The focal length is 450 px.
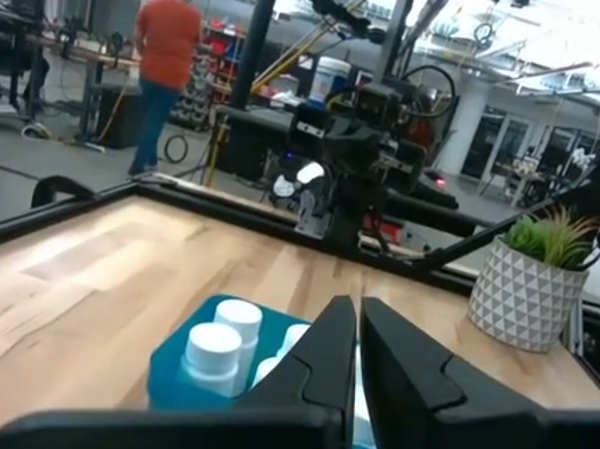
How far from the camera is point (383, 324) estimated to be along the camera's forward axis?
0.285 feet

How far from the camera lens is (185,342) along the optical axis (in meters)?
0.311

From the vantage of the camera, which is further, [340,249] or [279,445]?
[340,249]

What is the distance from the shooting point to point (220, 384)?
29.7cm

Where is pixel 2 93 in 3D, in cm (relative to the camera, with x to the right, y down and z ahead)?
(-253.7, -111.3, 393.7)

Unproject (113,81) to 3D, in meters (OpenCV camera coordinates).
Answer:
(-1.721, -1.323, 4.252)

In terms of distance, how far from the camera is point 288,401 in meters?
0.059

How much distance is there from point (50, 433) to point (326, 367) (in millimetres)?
41

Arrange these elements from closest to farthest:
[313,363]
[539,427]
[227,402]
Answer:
[539,427] → [313,363] → [227,402]

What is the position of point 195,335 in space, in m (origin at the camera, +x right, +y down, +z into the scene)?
(-0.071, 0.076, 0.306)

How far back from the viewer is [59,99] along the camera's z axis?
442.7 centimetres

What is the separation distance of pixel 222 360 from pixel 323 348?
0.236 m

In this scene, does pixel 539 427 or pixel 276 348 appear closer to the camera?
pixel 539 427

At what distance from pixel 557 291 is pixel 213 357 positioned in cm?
52.7

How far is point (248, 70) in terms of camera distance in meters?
1.192

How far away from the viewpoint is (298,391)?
6.1cm

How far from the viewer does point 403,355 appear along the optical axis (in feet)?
0.239

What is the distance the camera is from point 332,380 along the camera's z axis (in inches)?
2.54

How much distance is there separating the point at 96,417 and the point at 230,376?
0.282m

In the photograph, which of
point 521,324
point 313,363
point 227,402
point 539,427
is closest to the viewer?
point 539,427

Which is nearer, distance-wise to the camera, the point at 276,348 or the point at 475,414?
the point at 475,414

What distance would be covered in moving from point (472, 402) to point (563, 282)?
655 mm

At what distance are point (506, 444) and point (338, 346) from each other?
4.0 centimetres
